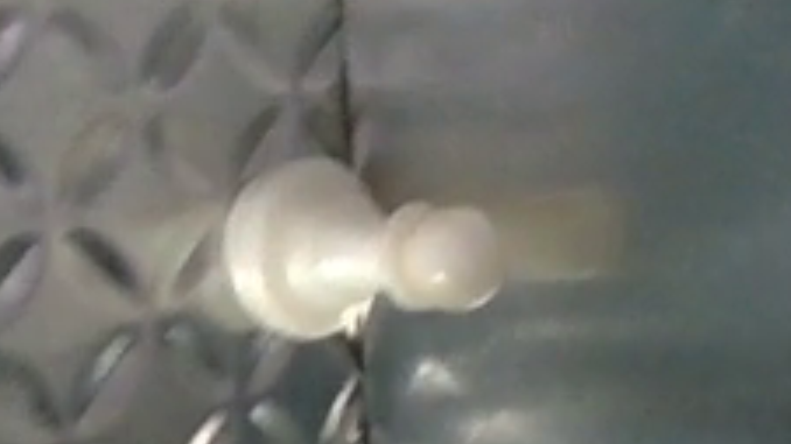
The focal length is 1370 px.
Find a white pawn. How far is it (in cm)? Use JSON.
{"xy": [309, 249], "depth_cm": 11.6}
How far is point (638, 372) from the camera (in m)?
0.112
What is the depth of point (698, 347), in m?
0.108
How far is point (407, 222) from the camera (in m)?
0.114
